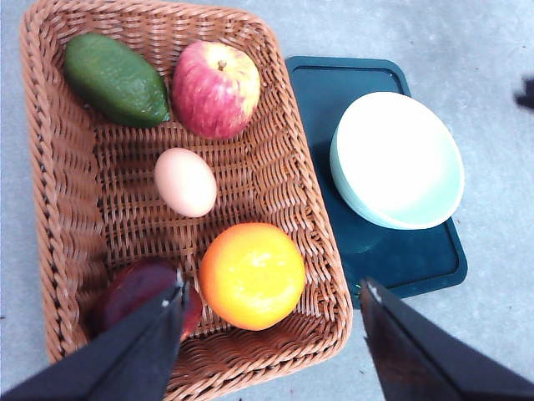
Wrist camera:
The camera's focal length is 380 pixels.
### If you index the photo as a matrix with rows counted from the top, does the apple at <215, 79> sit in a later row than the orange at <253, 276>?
No.

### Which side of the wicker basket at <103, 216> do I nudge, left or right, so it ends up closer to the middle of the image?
Left.

